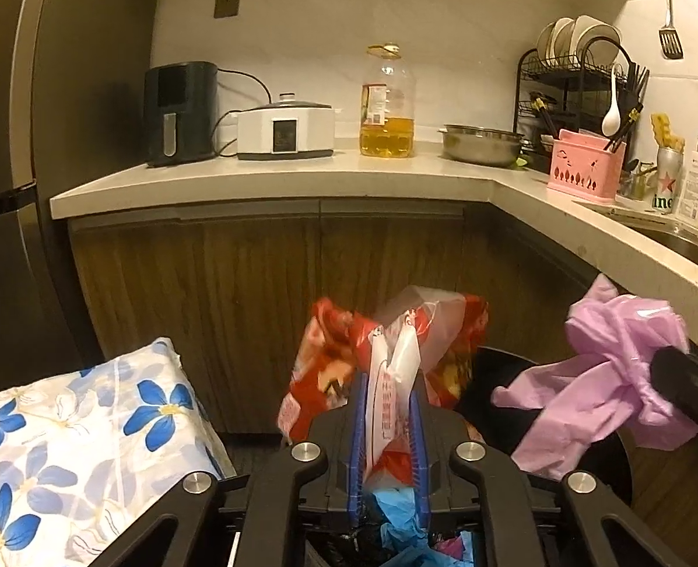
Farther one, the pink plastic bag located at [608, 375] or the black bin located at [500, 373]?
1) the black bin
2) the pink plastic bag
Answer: 1
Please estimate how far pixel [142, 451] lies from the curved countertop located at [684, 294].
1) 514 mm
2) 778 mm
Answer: 1
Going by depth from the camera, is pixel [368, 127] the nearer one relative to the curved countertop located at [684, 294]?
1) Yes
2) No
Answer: 2
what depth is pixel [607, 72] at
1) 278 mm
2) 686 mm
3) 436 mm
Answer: 2
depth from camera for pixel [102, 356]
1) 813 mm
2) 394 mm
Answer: 1
